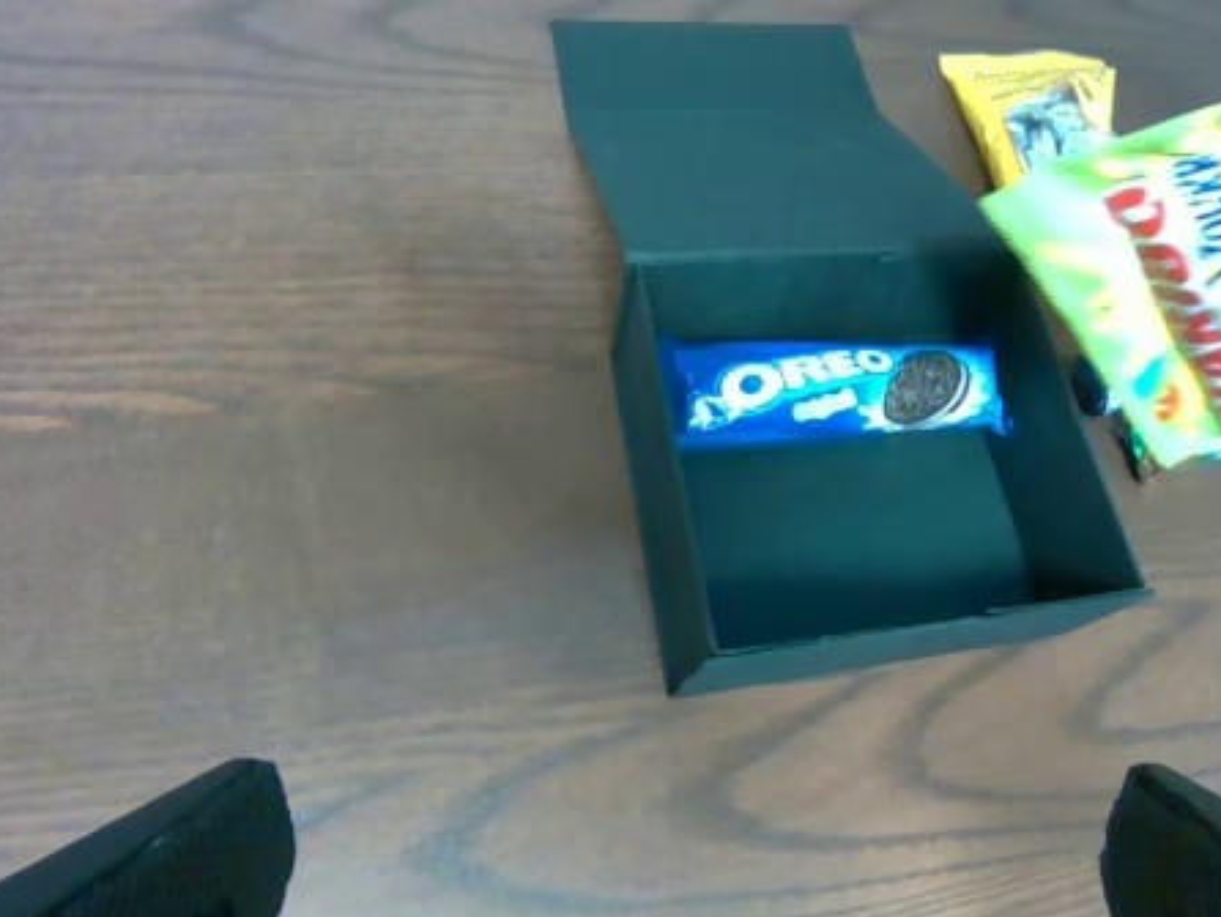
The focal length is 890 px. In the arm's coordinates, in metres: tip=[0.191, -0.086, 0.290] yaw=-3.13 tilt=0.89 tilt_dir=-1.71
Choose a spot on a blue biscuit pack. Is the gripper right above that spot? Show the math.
Blue biscuit pack: at (759, 392)
Spot straight below the gripper: (545, 867)
Error right in the image ≈ 0.082 m
Error up in the image ≈ 0.210 m
Image right, in the arm's axes = (cos(yaw), sin(yaw)) = (cos(-3.13), sin(-3.13)) = (-1.000, -0.012)
Image up, in the arm's axes = (-sin(yaw), cos(yaw)) = (0.012, -1.000)
Move = error right * image right + error up * image up = 0.082 * (-1.000, -0.012) + 0.210 * (0.012, -1.000) = (-0.079, -0.211) m
Target = tip + move = (0.191, -0.086) + (-0.079, -0.211) = (0.112, -0.297) m
Distance to move = sqrt((-0.079)^2 + (-0.211)^2) = 0.225 m
Lined up (within 0.02 m)? 0.225 >= 0.02, so no
